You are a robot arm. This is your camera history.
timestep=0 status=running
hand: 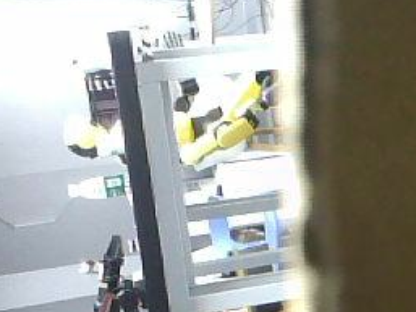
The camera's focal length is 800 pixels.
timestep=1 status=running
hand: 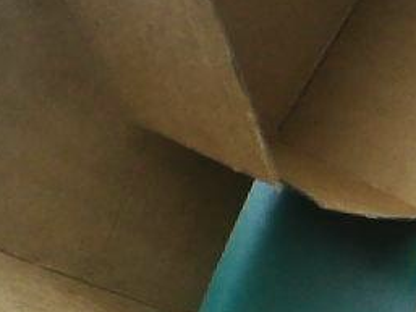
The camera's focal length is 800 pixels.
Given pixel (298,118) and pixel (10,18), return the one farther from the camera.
pixel (298,118)
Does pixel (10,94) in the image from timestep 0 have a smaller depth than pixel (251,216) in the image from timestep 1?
No.
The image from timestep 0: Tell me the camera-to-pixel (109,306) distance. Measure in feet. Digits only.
6.4
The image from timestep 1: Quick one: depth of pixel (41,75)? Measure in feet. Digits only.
1.0
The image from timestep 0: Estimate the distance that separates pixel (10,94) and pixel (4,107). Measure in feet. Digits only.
0.3
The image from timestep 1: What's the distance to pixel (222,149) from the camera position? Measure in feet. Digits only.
1.0
